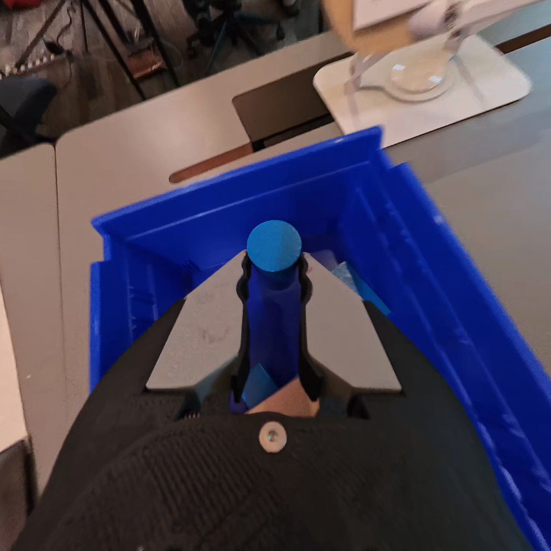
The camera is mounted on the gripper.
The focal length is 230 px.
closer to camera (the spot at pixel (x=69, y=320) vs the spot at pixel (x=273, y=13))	the spot at pixel (x=69, y=320)
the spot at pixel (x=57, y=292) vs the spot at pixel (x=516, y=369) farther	the spot at pixel (x=57, y=292)
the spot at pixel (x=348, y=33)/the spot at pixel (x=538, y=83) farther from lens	the spot at pixel (x=538, y=83)
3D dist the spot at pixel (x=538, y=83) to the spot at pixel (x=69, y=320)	24.2 inches
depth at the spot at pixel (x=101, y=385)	2.5 inches
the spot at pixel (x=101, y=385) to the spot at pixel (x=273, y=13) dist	100.2 inches
